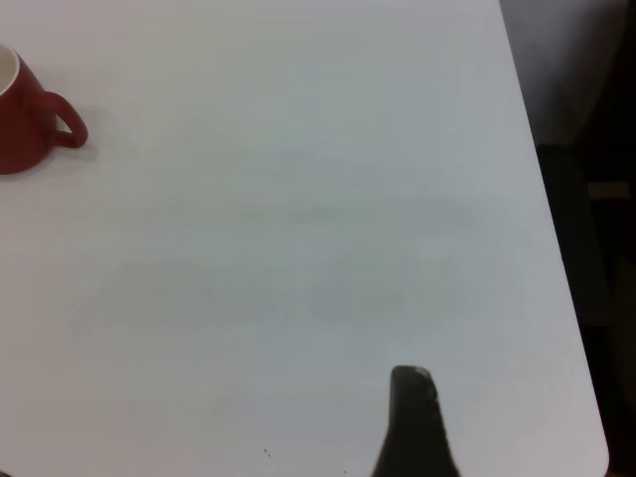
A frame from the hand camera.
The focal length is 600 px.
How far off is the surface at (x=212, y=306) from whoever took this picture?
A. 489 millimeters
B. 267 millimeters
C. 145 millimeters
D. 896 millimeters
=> A. 489 millimeters
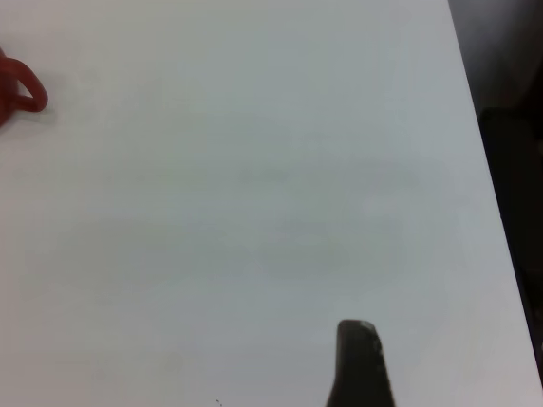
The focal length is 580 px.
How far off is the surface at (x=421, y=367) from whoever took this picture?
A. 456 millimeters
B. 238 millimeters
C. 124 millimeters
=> A. 456 millimeters
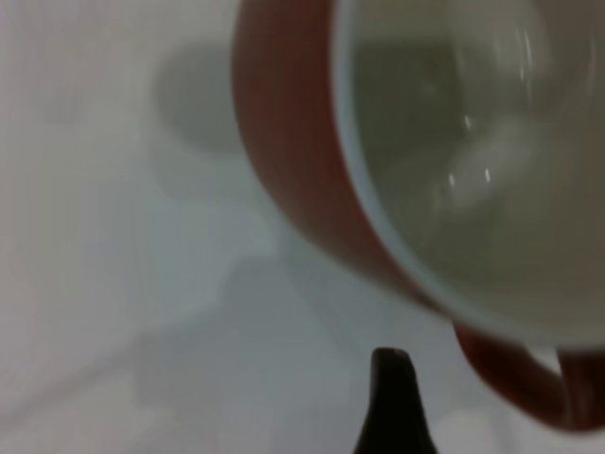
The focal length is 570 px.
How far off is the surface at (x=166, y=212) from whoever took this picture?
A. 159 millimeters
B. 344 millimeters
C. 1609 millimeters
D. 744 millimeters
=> A. 159 millimeters
